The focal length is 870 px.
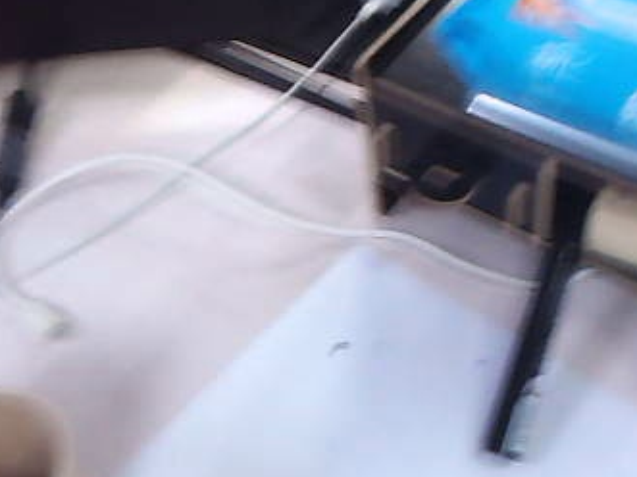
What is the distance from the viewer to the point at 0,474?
15.58 inches

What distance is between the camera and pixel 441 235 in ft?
1.684

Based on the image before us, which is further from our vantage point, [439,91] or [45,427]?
[439,91]

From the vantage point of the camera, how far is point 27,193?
578 mm

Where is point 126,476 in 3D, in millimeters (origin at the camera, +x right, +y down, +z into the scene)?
(-93, 116, 440)

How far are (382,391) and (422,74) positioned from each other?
16.5 centimetres

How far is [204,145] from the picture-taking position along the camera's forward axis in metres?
0.589

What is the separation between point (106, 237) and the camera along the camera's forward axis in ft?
1.789

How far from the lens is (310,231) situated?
52.8 centimetres

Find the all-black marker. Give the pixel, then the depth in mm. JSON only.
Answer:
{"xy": [526, 354], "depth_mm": 418}

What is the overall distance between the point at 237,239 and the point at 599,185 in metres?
0.219

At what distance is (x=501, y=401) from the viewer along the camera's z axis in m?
0.416

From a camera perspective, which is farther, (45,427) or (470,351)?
(470,351)

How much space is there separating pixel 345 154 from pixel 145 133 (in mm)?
139

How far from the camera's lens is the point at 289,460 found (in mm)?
434

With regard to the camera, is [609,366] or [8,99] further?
[8,99]

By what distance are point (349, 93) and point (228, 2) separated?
0.103 meters

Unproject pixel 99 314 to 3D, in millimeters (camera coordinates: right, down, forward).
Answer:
(-123, 43, 507)
